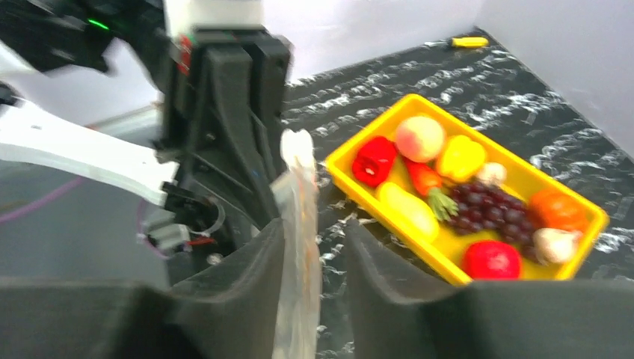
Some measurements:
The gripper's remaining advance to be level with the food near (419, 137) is 30.5 centimeters.
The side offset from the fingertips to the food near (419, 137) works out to 16.8 centimeters right.
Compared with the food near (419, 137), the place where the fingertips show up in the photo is lower.
